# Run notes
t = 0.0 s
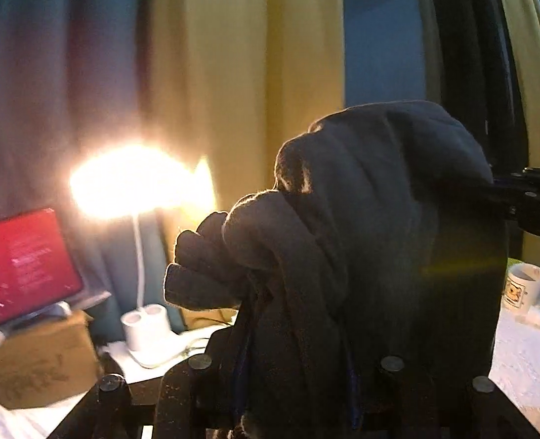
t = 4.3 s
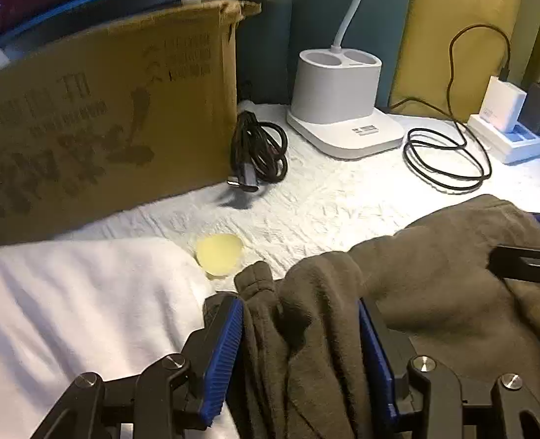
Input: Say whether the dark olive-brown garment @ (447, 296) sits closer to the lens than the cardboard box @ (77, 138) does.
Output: Yes.
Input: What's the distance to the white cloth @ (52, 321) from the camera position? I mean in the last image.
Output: 10.3 cm.
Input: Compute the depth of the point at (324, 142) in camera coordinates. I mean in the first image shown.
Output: 12.6 cm.
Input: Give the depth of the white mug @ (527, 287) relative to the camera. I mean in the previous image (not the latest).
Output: 44.4 cm.
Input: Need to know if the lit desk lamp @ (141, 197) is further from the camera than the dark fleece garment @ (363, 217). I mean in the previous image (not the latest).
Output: Yes.
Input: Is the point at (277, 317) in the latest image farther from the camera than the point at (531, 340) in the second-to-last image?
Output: No.
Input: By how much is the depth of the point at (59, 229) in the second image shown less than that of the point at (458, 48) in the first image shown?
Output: 74.2 cm.
